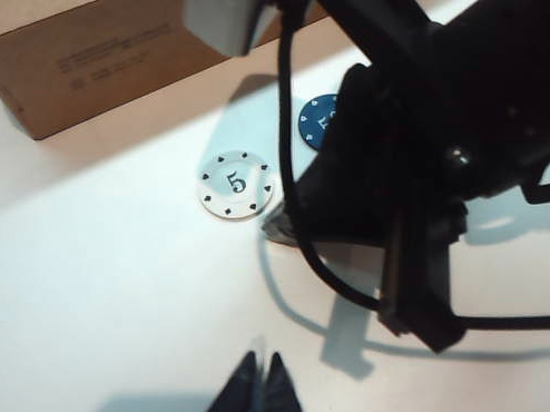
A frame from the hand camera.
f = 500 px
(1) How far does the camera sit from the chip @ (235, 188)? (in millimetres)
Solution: 252 mm
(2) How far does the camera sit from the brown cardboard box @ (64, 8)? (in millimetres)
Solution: 217 mm
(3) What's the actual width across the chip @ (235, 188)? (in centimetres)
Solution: 3.7 cm
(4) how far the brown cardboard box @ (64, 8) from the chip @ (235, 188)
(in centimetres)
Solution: 10.9 cm
